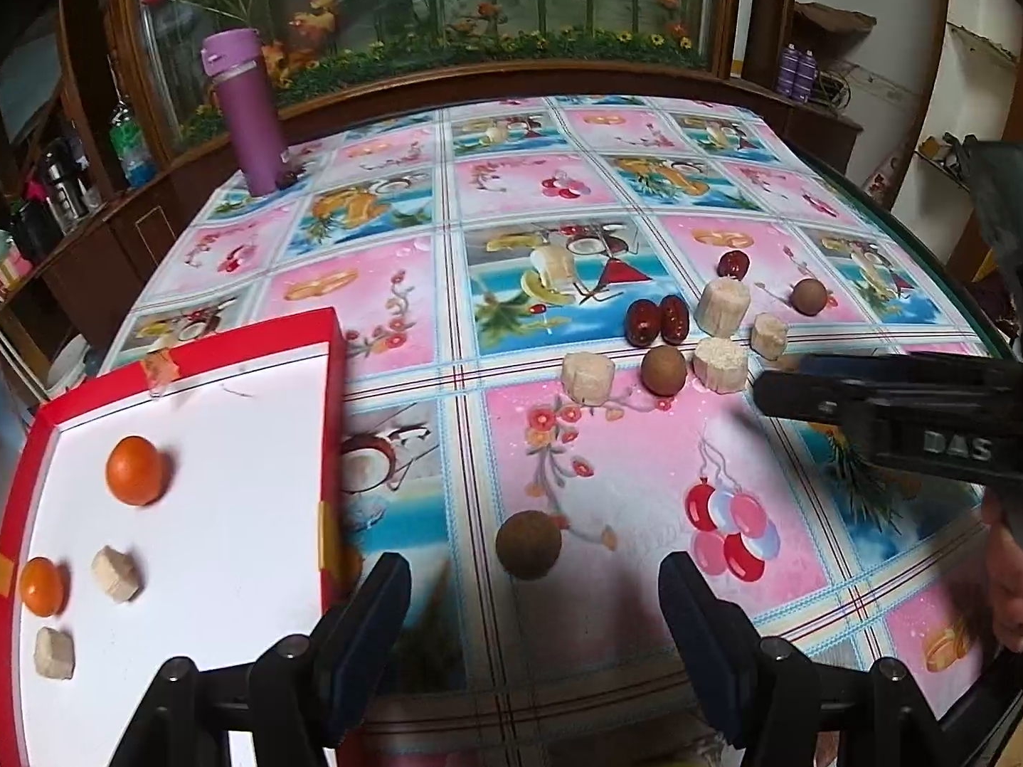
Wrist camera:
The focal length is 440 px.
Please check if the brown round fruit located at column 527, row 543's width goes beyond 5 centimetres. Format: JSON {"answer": false}
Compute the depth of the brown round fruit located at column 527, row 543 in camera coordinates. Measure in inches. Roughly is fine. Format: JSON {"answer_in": 6}
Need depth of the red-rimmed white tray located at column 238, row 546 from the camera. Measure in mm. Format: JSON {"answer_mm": 145}
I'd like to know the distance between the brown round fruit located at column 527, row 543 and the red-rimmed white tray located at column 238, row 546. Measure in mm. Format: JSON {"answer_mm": 117}
